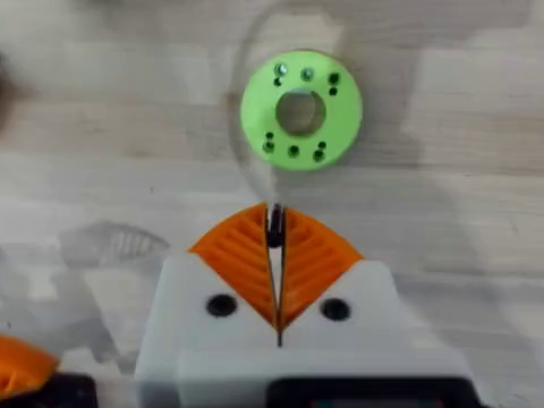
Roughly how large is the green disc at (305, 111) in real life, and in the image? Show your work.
Physical size: about 8.9 cm
Edges: (240, 111), (362, 111)
Size in pixels = 362 - 240 = 122 px
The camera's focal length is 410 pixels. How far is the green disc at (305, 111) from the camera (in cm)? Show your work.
Depth = focal length * physical size / size in pixels = 410 * 8.9 / 122 = 29.9 cm
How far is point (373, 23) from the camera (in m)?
0.298
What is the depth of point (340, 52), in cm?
30.7
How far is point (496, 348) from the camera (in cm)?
37.5
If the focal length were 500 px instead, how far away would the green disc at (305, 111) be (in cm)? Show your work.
Depth = focal length * physical size / size in pixels = 500 * 8.9 / 122 = 36.5 cm
